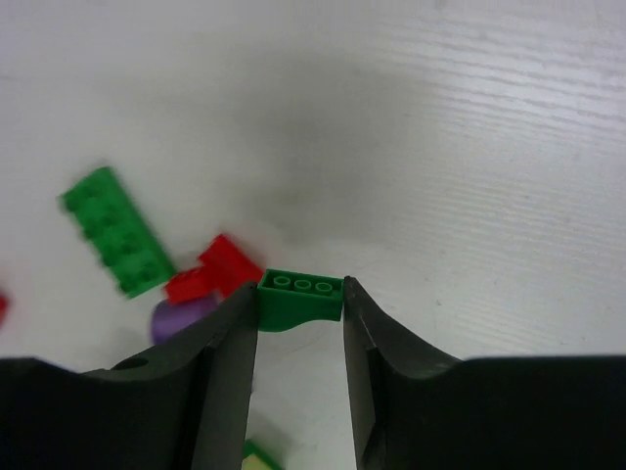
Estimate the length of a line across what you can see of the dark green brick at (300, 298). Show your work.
Real size ~ 1.9 cm
Edges: (300, 273), (300, 324)
Size in the image = 324 - 273 = 51 px
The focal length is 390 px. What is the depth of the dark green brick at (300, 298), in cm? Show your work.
Distance from the camera = focal length * real size / size in the image = 390 * 1.9 / 51 = 14.5 cm
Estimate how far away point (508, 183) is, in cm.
15.6
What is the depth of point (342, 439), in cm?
21.6
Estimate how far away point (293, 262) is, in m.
0.187
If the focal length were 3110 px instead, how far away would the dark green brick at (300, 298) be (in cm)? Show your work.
Distance from the camera = focal length * real size / size in the image = 3110 * 1.9 / 51 = 115.9 cm
